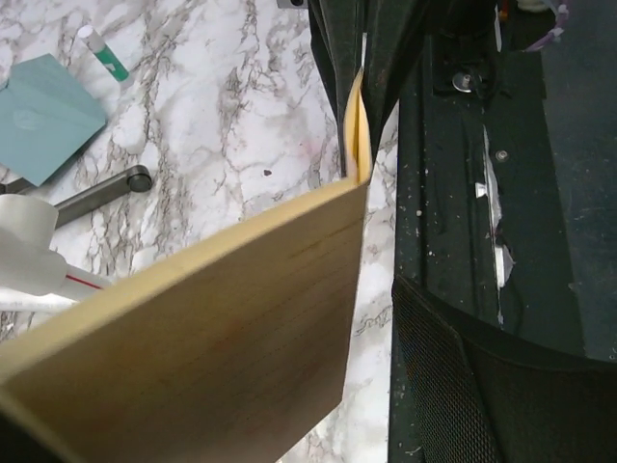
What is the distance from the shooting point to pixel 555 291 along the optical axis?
0.321m

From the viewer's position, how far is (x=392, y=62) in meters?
0.128

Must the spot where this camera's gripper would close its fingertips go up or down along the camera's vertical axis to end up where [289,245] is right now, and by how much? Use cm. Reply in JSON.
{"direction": "up", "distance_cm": 1.7}

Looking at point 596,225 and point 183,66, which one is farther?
point 183,66

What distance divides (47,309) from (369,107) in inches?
15.77

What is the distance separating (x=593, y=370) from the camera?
4.6 cm

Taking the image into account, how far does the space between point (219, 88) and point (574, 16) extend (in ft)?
1.383

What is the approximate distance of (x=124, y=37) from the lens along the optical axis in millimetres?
544

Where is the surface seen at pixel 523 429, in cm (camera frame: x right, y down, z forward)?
(3.6, 3.3, 6.3)

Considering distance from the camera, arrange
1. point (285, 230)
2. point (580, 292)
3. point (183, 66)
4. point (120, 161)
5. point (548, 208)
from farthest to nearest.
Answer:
point (183, 66) → point (120, 161) → point (548, 208) → point (580, 292) → point (285, 230)

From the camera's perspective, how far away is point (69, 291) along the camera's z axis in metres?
0.290

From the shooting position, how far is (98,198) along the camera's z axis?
16.70 inches

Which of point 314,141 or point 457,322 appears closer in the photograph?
point 457,322

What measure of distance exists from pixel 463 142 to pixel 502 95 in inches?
2.83

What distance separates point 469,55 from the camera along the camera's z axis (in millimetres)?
421

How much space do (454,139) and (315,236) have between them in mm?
368

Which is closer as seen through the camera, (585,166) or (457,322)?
(457,322)

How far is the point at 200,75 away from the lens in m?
0.489

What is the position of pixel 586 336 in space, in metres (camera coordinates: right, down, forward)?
(0.224, 0.082, 0.305)

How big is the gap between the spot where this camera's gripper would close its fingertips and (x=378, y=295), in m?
0.213

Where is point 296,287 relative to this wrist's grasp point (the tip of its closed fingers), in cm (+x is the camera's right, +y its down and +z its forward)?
(0.4, -0.8, -7.0)

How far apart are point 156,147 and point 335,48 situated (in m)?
0.385

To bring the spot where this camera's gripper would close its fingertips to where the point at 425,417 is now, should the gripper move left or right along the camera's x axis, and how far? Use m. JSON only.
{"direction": "right", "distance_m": 0.040}

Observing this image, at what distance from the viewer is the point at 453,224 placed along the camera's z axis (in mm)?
362

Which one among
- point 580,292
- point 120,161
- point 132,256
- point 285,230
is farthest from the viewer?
point 120,161

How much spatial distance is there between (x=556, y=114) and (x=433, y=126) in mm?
123

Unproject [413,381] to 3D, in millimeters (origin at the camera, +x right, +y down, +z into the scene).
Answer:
(33, 47, 121)
